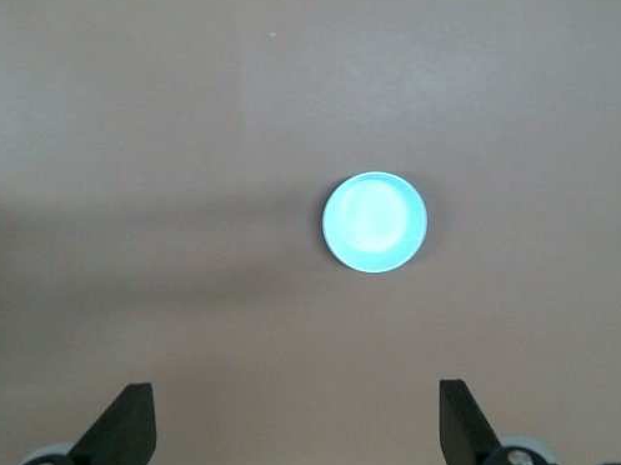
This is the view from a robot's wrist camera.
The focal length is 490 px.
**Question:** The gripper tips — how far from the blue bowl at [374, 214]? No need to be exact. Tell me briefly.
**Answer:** 45 cm in a straight line.

